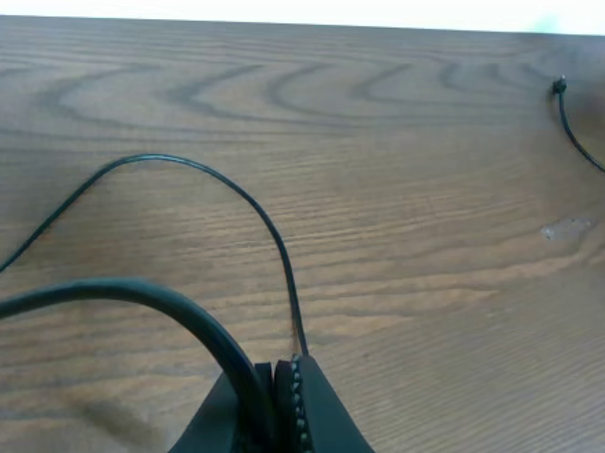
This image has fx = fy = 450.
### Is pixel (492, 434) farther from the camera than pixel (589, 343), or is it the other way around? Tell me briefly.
Looks like pixel (589, 343).

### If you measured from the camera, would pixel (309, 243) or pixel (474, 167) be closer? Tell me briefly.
Pixel (309, 243) is nearer.

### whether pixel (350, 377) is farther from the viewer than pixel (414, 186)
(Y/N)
N.

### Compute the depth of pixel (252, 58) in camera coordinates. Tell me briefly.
It's about 46.3 cm away.

